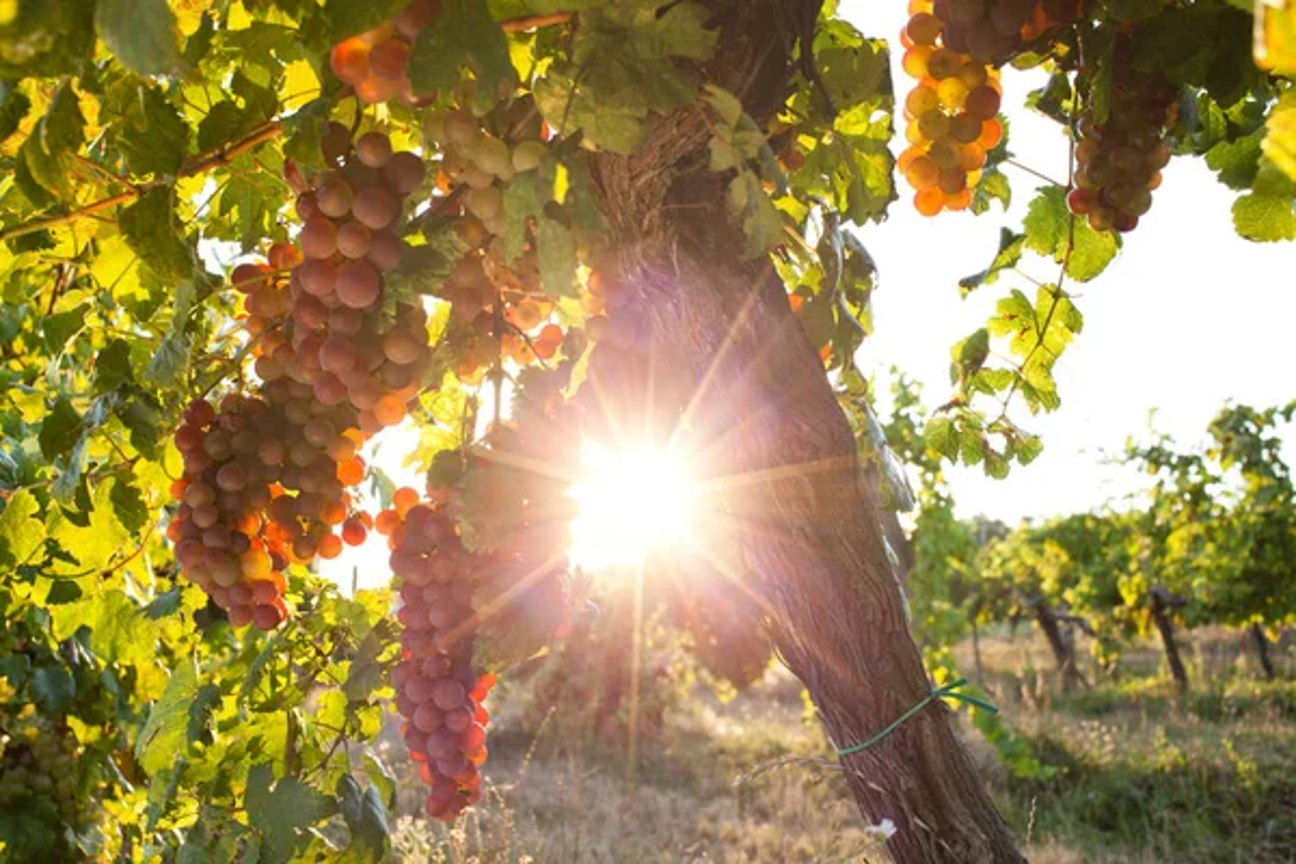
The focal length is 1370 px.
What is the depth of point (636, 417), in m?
0.751
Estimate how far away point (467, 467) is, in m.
0.730
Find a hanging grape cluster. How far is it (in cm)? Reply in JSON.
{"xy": [303, 387], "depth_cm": 77.6}
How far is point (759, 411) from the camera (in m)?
0.749
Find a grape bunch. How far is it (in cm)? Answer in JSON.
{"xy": [437, 653], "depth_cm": 75.1}
